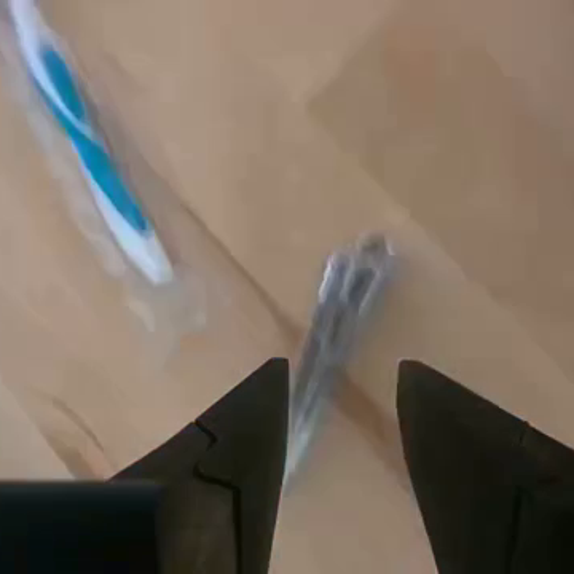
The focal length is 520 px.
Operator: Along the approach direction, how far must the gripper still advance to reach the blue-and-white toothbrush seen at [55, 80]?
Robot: 9 cm
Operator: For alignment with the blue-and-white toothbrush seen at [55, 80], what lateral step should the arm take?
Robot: 9 cm left
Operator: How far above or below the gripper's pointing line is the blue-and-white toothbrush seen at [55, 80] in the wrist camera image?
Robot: 6 cm up
